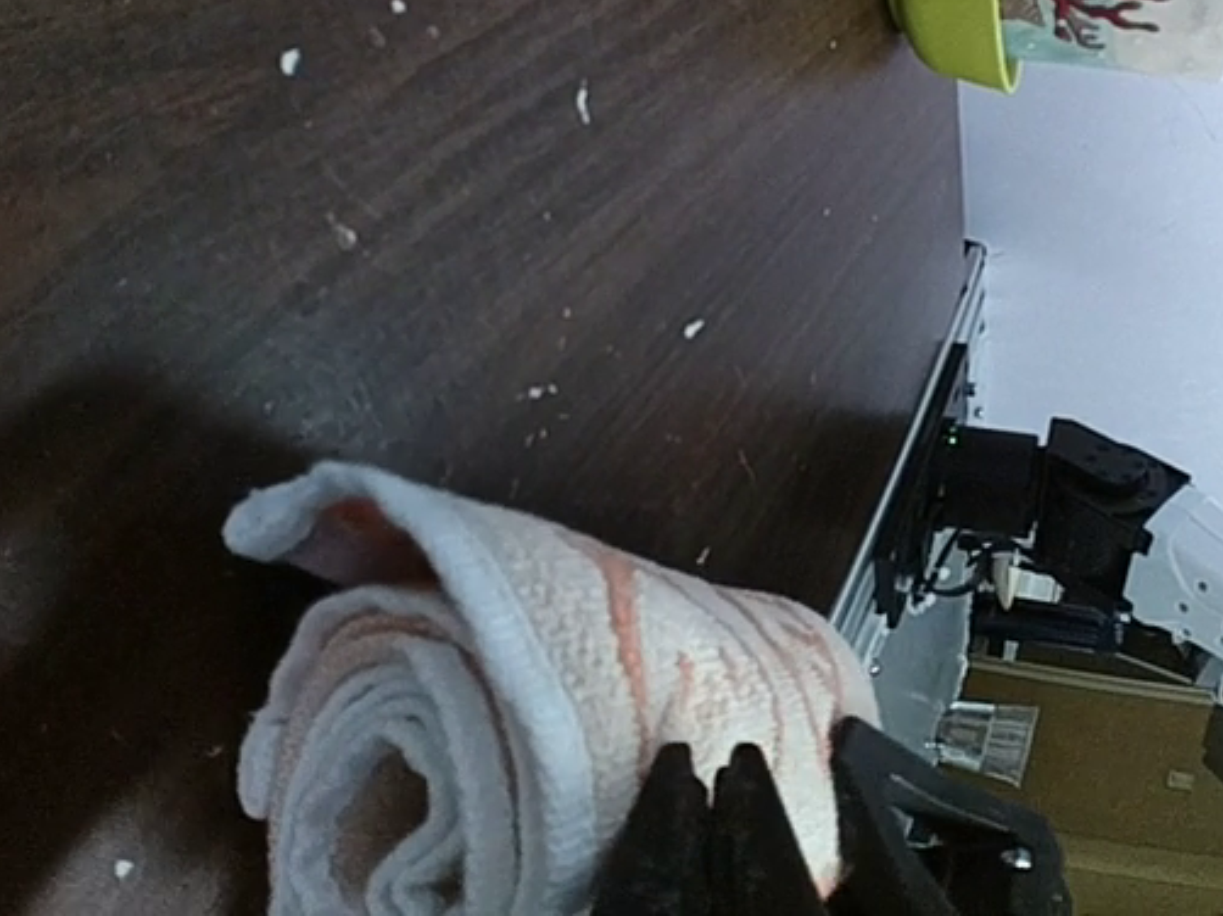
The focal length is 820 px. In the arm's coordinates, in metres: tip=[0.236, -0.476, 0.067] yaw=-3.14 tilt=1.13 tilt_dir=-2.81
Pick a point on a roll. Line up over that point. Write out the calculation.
Roll: pixel (488, 724)
Spot straight below the gripper: (384, 664)
Offset right in the picture ≈ -0.025 m, ignoring height (the point only appears right of the landing spot because of the viewpoint)
Offset up in the picture ≈ 0.018 m, ignoring height (the point only appears below the landing spot because of the viewpoint)
Picture right, in the arm's axes = (cos(yaw), sin(yaw)) = (cos(-3.14), sin(-3.14)) = (-1.000, -0.002)
Picture up, in the arm's axes = (-sin(yaw), cos(yaw)) = (0.002, -1.000)
Move = offset right × picture right + offset up × picture up = -0.025 × (-1.000, -0.002) + 0.018 × (0.002, -1.000) = (0.025, -0.018) m
Goal = tip + move = (0.236, -0.476) + (0.025, -0.018) = (0.261, -0.494) m
Distance to move = √(0.025² + (-0.018)²) = 0.031 m
Lined up before the move (within 0.02 m)? 0.031 ≥ 0.02, so no
